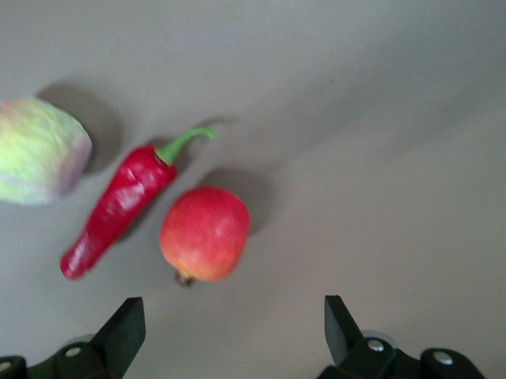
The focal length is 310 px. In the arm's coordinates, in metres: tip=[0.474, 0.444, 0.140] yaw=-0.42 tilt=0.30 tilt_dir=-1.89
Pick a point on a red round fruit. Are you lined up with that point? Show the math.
Red round fruit: at (205, 233)
Spot straight below the gripper: (236, 225)
Gap right in the image ≈ -0.023 m
Gap up in the image ≈ -0.002 m
Image right, in the arm's axes = (cos(yaw), sin(yaw)) = (cos(-0.42), sin(-0.42)) = (0.913, -0.408)
Image up, in the arm's axes = (-sin(yaw), cos(yaw)) = (0.408, 0.913)
Move = gap right · image right + gap up · image up = -0.023 · (0.913, -0.408) + (-0.002) · (0.408, 0.913) = (-0.022, 0.008) m
Target = tip + move = (0.474, 0.444) + (-0.022, 0.008) = (0.452, 0.452) m
Distance to move = √((-0.022)² + 0.008²) = 0.023 m
Lined up (within 0.02 m)? 0.023 ≥ 0.02, so no
